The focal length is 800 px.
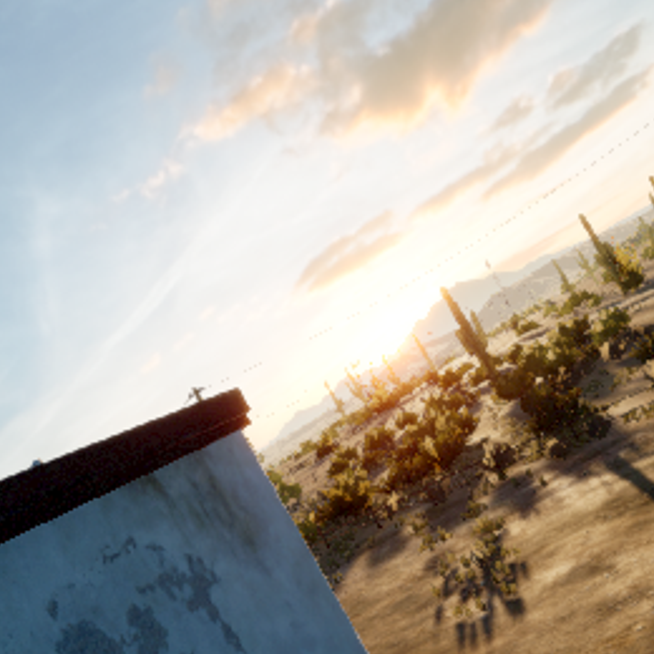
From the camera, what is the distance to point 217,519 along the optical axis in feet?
15.3

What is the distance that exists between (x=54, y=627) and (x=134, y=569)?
2.02ft

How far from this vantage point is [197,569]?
4310mm

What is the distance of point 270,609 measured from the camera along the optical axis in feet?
15.1

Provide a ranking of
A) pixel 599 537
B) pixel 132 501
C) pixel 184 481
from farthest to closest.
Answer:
pixel 599 537
pixel 184 481
pixel 132 501

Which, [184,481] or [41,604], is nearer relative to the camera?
[41,604]

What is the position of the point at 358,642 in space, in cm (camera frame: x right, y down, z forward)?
(20, 211, 510)

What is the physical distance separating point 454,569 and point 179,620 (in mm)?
16249

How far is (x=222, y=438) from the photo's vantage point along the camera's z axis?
5.11m

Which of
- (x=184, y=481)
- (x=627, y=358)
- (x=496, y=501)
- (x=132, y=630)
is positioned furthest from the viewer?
(x=627, y=358)

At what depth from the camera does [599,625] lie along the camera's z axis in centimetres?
1198

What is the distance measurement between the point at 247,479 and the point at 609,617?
9106 mm

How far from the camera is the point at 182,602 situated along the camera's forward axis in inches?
161

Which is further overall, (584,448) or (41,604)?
(584,448)

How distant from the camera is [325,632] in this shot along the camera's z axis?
16.1 feet

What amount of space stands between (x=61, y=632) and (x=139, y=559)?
668 mm

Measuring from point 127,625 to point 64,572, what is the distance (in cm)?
42

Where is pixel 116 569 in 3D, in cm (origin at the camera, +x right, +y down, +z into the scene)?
(-108, 126, 387)

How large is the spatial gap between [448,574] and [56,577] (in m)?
16.6

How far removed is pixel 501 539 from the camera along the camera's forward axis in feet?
64.6

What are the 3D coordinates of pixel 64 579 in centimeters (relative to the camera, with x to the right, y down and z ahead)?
(-126, 123, 359)

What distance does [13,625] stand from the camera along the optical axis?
10.7 ft
